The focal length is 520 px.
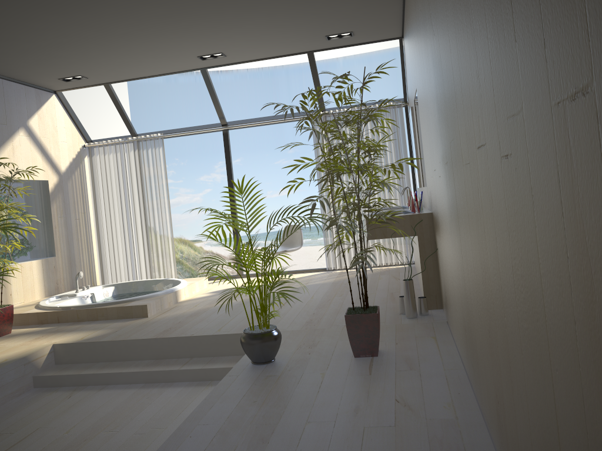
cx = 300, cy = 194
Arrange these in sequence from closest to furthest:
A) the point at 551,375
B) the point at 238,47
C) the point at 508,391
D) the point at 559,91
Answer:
1. the point at 559,91
2. the point at 551,375
3. the point at 508,391
4. the point at 238,47

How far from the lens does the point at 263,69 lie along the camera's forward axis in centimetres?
1743

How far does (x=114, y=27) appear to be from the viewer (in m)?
4.82

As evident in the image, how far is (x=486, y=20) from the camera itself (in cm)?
128

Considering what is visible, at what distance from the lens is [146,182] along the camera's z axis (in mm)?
7245

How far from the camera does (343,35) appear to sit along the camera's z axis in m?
5.86

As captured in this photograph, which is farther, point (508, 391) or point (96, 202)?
point (96, 202)

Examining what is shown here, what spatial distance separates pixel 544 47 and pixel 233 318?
411 centimetres

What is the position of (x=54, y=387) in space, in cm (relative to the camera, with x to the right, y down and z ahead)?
(-190, 149, 401)

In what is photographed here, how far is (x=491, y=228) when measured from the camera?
152 cm

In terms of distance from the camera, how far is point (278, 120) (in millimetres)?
6897

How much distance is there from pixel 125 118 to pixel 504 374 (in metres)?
6.57

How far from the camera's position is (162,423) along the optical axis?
3111mm

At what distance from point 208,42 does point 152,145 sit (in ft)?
7.26

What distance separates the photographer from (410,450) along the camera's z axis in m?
1.96

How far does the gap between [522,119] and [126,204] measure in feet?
22.7

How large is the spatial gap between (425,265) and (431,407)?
1.76 meters

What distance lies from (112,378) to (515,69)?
12.5 ft

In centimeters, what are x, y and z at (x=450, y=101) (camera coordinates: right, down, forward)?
(63, -39, 219)

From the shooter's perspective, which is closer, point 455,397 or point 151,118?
point 455,397

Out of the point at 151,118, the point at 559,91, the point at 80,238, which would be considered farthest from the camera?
the point at 151,118

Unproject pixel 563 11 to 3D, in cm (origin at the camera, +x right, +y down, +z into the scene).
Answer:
(37, -26, 74)

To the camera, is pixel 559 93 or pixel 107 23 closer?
pixel 559 93
